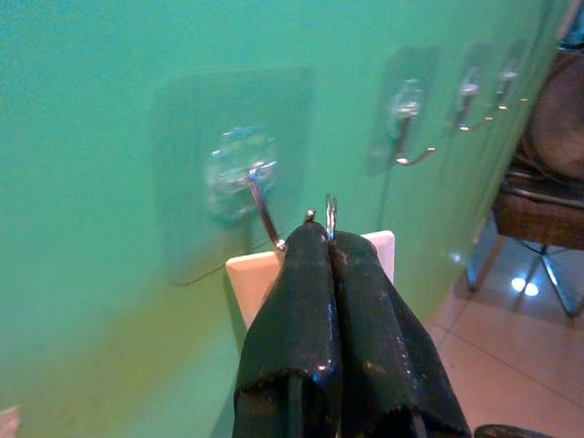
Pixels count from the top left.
<question>Which one's nearer, the spot at (238, 26) or the spot at (392, 128)?</question>
<answer>The spot at (238, 26)</answer>
<question>camera to the spot at (359, 52) distance pls</question>
<answer>About 13.6 cm</answer>
<question>Estimate the true distance between the spot at (397, 54) and the spot at (20, 250).</question>
<answer>About 14.9 cm</answer>
<question>Please report the distance between the lens and the spot at (397, 54).</question>
<answer>About 15.7 cm</answer>
<question>Say the depth of the spot at (375, 85).</question>
<answer>About 15.4 cm</answer>
<question>what is distance of the spot at (31, 216) to the camera</question>
<answer>About 7.6 cm</answer>
<question>What's the depth of the spot at (20, 250) in this frame?</question>
<answer>About 7.7 cm</answer>
<question>How far is it from the spot at (392, 128) over to the spot at (238, 26)?</question>
<answer>About 10.8 cm</answer>
